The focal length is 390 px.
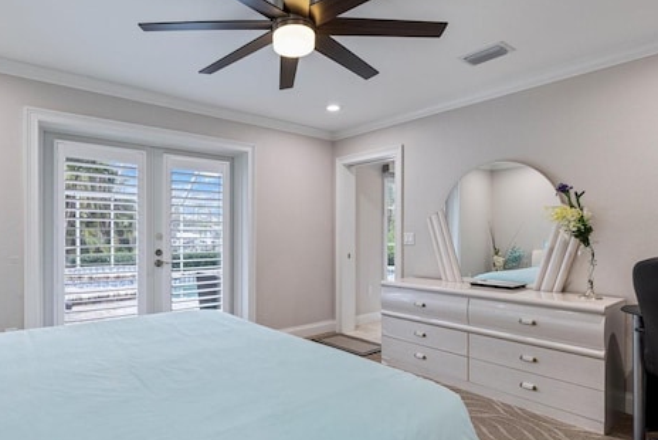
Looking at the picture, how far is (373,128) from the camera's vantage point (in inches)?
182

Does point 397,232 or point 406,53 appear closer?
point 406,53

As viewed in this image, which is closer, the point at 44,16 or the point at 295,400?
the point at 295,400

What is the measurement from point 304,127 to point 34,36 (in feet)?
9.28

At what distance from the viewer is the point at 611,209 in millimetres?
3103

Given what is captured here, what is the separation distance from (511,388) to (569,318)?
67cm

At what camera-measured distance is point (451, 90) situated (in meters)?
3.70

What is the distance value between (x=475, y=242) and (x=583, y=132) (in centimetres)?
116

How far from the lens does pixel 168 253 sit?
12.3 ft

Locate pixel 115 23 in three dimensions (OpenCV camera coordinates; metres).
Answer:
(-1.33, -1.22, 2.30)

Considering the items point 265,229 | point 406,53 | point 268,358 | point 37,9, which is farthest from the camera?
point 265,229

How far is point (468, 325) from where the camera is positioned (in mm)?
3208

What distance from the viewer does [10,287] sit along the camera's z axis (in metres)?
2.63

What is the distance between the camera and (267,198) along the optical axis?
4333 millimetres

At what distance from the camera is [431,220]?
399 cm

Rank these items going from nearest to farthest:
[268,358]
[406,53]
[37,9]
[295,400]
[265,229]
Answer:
[295,400] < [268,358] < [37,9] < [406,53] < [265,229]

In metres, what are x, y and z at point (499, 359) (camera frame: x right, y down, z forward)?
(1.25, 1.06, 3.03)

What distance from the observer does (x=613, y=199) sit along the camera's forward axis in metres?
3.10

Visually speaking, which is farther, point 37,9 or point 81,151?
point 81,151

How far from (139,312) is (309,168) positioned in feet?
8.40

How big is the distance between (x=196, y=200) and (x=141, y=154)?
73cm

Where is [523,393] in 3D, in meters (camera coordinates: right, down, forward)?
(1.37, 1.26, 2.91)

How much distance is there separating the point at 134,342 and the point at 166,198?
2215 mm
